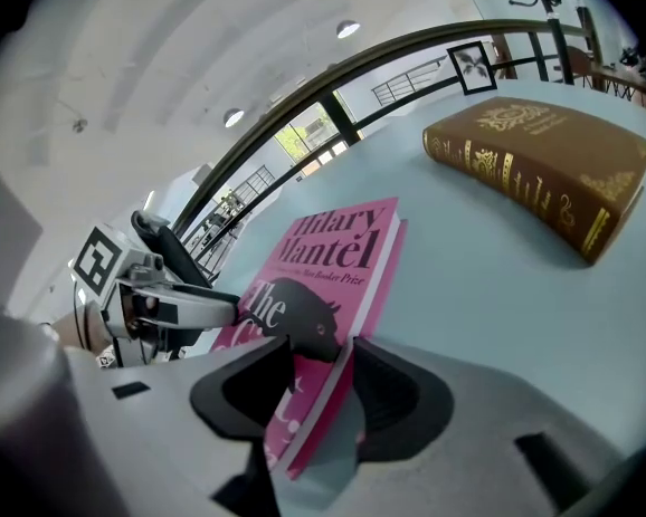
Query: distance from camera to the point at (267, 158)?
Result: Approx. 594.9 cm
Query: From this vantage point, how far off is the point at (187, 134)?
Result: Approx. 309.5 cm
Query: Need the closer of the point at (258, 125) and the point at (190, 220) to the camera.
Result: The point at (258, 125)
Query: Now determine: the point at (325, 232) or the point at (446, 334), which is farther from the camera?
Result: The point at (325, 232)
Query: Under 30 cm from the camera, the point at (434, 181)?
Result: Yes
